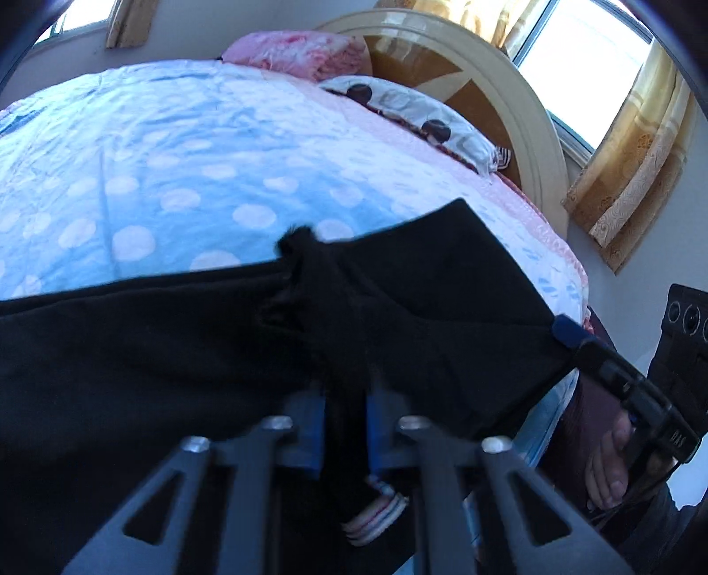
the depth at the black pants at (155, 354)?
Close to 9.4 centimetres.
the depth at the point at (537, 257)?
Close to 27.5 centimetres.
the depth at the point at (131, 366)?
Close to 8.7 centimetres.
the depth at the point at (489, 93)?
Close to 67.7 centimetres.
